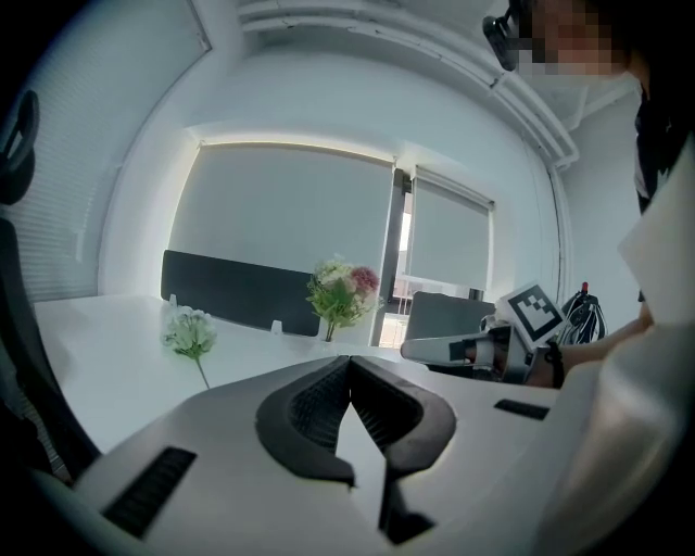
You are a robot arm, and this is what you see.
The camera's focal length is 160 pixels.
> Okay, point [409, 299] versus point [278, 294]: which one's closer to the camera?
Pretty sure it's point [278, 294].
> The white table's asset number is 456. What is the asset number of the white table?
456
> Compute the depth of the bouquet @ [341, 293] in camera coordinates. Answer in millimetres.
It's about 324 millimetres away.
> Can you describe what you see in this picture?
A dark gripper points toward a white table with artificial-looking flowers, with window blinds behind it and a person at the right whose arm is near a device bearing a black-and-white square marker.
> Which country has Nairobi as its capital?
Kenya
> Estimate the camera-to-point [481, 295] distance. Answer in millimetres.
About 993 millimetres from the camera.
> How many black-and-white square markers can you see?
One
